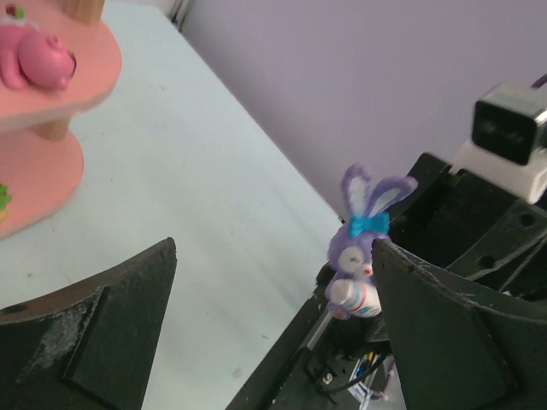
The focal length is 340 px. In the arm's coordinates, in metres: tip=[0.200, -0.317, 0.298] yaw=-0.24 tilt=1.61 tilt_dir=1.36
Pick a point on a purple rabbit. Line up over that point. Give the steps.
Purple rabbit: at (367, 202)
Going straight down, the gripper lands at: (105, 388)
Error right in the image: about 0.046 m
Error up in the image: about 0.034 m
Image right, in the arm's axes = (cos(yaw), sin(yaw)) = (cos(-0.24), sin(-0.24)) = (0.971, -0.238)
Image up, in the arm's axes = (-sin(yaw), cos(yaw)) = (0.238, 0.971)
Move = error right * image right + error up * image up = 0.046 * (0.971, -0.238) + 0.034 * (0.238, 0.971) = (0.053, 0.022) m
Goal = tip + move = (0.200, -0.317) + (0.053, 0.022) = (0.253, -0.295) m
Distance to move = sqrt(0.053^2 + 0.022^2) = 0.057 m
Already lined up (within 0.02 m)? 0.057 >= 0.02, so no
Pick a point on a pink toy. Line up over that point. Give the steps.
Pink toy: at (35, 57)
Going straight down, the gripper lands at: (105, 388)
Error right in the image: about -0.145 m
Error up in the image: about 0.135 m
Image right, in the arm's axes = (cos(yaw), sin(yaw)) = (cos(-0.24), sin(-0.24)) = (0.971, -0.238)
Image up, in the arm's axes = (-sin(yaw), cos(yaw)) = (0.238, 0.971)
Move = error right * image right + error up * image up = -0.145 * (0.971, -0.238) + 0.135 * (0.238, 0.971) = (-0.109, 0.166) m
Goal = tip + move = (0.200, -0.317) + (-0.109, 0.166) = (0.091, -0.151) m
Distance to move = sqrt((-0.109)^2 + 0.166^2) = 0.199 m
Already lined up (within 0.02 m)? 0.199 >= 0.02, so no
